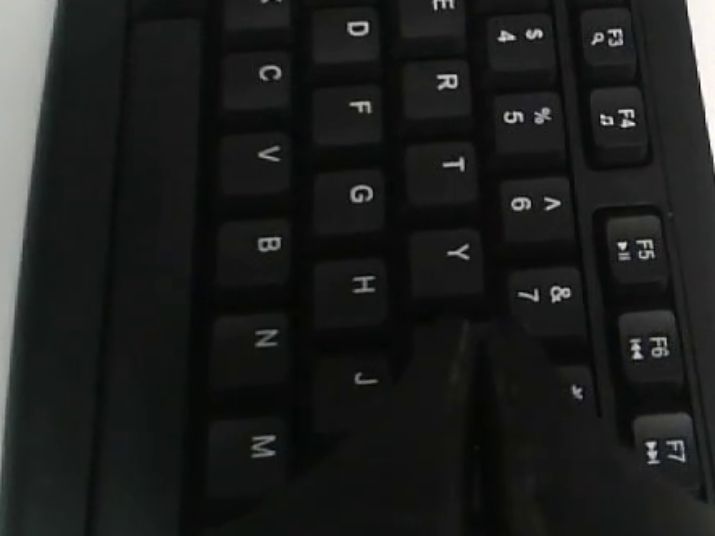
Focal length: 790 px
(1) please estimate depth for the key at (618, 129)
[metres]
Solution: approximately 0.16 metres
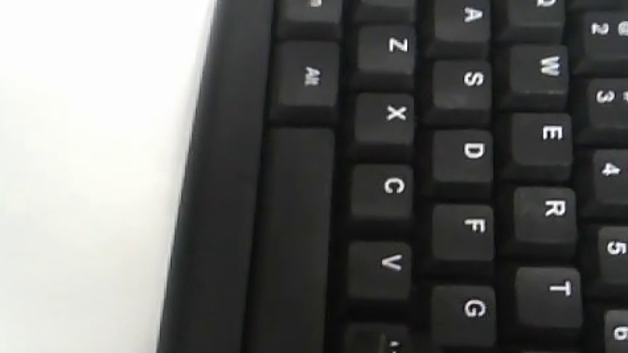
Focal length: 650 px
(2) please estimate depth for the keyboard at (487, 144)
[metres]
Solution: approximately 0.16 metres
